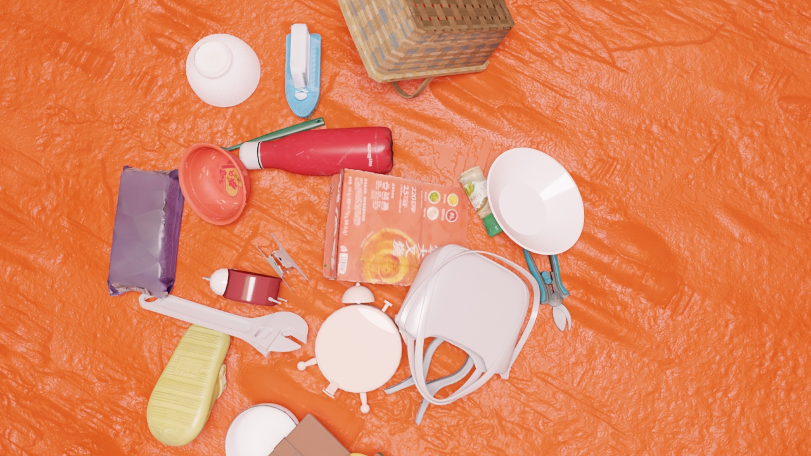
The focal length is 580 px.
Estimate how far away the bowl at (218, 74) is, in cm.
92.5
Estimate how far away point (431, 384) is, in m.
0.881
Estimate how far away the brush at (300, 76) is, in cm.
91.6
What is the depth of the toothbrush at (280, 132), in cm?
93.9
